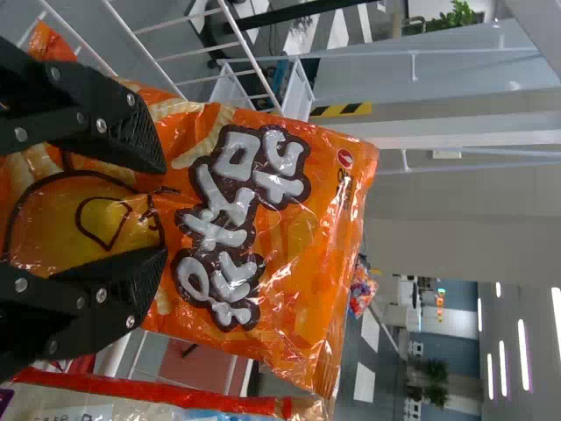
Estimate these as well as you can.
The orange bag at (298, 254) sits 0.17 m from the camera.
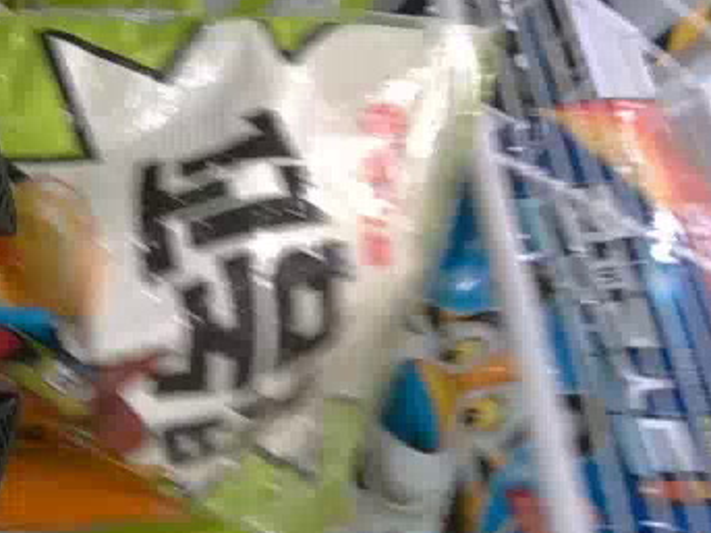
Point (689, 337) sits 0.42 m from the camera.
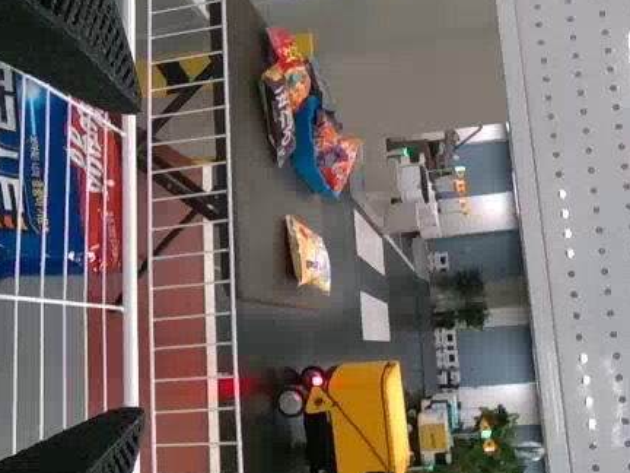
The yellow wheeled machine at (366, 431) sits 3.28 m from the camera.
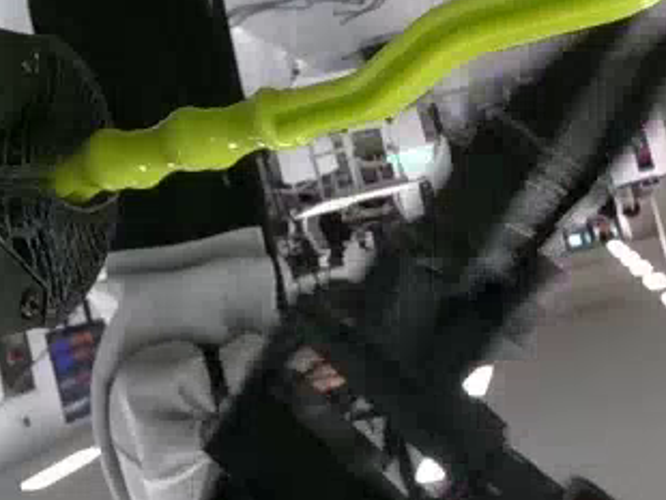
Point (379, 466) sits 0.31 m from the camera.
